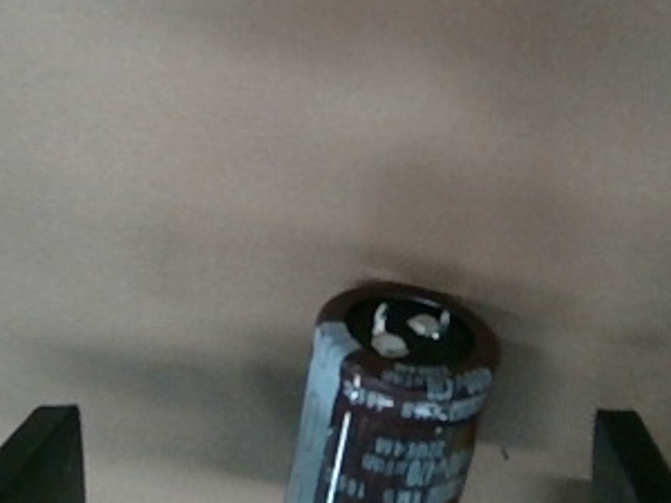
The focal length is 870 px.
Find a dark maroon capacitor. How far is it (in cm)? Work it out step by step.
Position in the image: (401, 365)
Opposite edges: (301, 429), (466, 471)
Apparent span = sqrt((466 - 301)**2 + (471 - 429)**2) = 170 px
Physical span ~ 2.8 cm
Distance = focal length * physical span / apparent span = 870 * 2.8 / 170 = 14.3 cm
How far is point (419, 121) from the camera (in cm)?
14.6
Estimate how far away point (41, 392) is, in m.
0.167
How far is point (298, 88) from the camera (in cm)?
14.6
